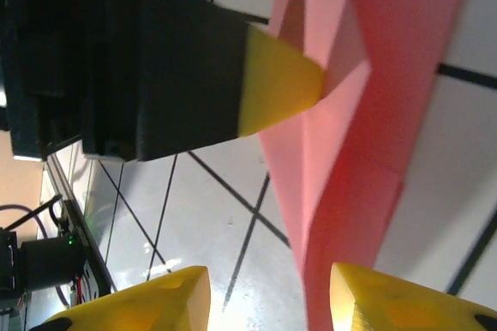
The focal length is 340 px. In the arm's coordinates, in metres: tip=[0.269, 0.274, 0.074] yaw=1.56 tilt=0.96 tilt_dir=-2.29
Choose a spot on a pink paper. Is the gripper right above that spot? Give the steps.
Pink paper: at (370, 12)
Going straight down, the gripper lands at: (384, 251)
Gap right in the image ≈ 0.002 m
Gap up in the image ≈ 0.098 m
Image right, in the arm's axes = (cos(yaw), sin(yaw)) = (cos(1.56), sin(1.56)) = (0.011, 1.000)
Image up, in the arm's axes = (-sin(yaw), cos(yaw)) = (-1.000, 0.011)
Move = gap right × image right + gap up × image up = 0.002 × (0.011, 1.000) + 0.098 × (-1.000, 0.011) = (-0.098, 0.003) m
New position = tip + move = (0.269, 0.274) + (-0.098, 0.003) = (0.171, 0.277) m
Distance to move = √((-0.098)² + 0.003²) = 0.098 m
Lined up (within 0.02 m)? 0.098 ≥ 0.02, so no
